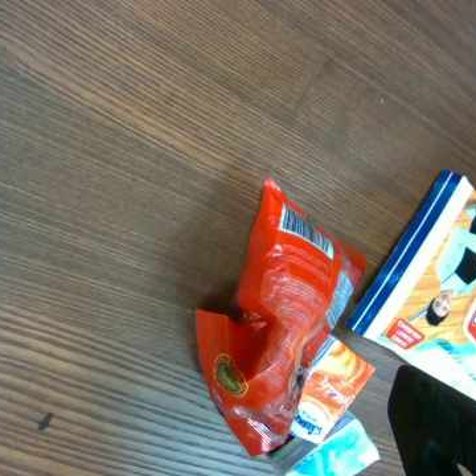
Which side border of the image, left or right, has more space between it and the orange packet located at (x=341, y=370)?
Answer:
Left.
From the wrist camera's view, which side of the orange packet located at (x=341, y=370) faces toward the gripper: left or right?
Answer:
Left.
